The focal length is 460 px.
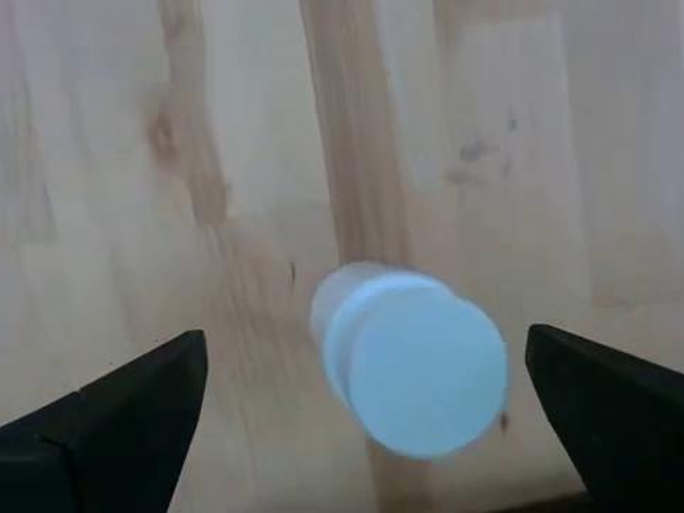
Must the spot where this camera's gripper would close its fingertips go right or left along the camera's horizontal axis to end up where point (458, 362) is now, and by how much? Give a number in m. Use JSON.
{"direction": "right", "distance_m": 0.018}

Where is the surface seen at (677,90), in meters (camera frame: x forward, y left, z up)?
(0.178, -0.125, 0.062)

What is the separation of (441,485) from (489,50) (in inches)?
6.22

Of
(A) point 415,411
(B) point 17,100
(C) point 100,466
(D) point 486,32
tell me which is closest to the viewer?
(C) point 100,466

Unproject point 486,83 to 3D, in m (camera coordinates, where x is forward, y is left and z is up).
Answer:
(0.166, -0.051, 0.061)

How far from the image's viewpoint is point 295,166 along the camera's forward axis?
157 mm

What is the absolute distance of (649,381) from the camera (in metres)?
0.076

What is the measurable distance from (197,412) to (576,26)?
0.180m

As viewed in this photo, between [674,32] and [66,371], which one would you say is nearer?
[66,371]

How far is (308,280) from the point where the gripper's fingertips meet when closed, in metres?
0.054

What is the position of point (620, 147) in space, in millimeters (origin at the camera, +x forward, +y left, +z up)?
(175, -103, 40)

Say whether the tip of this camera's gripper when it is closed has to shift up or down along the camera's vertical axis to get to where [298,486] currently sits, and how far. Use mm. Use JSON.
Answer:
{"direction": "down", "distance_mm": 61}

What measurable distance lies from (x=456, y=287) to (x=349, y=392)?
0.287ft

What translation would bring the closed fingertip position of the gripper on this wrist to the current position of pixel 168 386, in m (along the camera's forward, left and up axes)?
(-0.026, 0.037, -0.004)

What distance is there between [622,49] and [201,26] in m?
0.151

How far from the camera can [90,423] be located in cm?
6.2

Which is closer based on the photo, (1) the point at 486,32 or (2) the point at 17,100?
(2) the point at 17,100

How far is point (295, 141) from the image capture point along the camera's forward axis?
6.15 inches

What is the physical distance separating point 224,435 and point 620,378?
0.125m

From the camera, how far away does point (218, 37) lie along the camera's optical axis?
15.1 centimetres

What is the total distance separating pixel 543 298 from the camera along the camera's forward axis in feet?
0.568

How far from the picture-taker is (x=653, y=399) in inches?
2.85

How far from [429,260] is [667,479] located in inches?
4.01

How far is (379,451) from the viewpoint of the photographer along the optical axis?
0.166 metres

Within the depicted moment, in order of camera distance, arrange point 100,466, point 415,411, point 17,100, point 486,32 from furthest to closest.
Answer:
point 486,32, point 17,100, point 415,411, point 100,466

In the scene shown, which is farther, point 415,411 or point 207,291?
point 207,291

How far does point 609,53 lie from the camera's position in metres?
0.172
